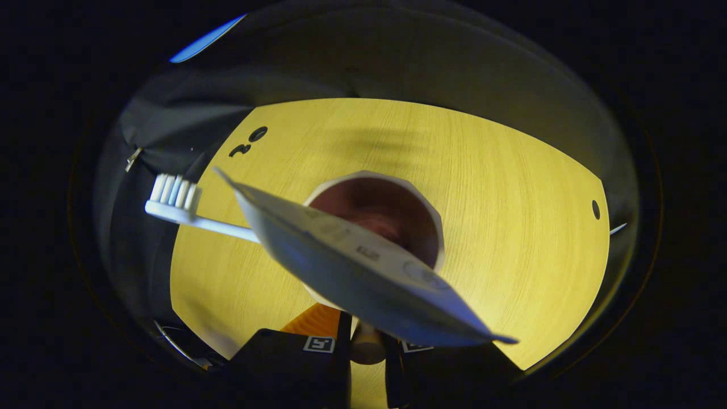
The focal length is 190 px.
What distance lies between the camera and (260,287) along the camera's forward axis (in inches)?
8.84

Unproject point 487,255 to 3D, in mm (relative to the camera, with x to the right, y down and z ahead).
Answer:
(163, 68, 196)

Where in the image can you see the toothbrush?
(172, 201)

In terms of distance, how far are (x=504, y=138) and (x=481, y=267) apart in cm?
27.5

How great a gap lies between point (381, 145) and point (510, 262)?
0.282 m

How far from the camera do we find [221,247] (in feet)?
0.836

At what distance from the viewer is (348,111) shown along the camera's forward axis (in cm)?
32.2

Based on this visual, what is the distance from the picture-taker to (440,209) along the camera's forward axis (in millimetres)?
229

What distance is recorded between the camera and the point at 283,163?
0.296m

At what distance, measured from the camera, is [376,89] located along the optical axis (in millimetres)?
283

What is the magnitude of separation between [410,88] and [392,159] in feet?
0.561

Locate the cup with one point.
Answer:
(392, 207)

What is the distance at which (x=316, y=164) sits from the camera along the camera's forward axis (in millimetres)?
283

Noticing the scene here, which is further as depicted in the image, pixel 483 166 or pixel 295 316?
pixel 483 166

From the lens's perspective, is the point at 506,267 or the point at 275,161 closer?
the point at 506,267

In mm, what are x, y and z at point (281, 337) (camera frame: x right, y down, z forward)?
(-40, 69, 60)

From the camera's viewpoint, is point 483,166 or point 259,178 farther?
point 259,178

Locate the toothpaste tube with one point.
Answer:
[352, 266]

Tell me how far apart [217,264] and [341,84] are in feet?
1.500

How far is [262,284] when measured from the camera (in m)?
0.225
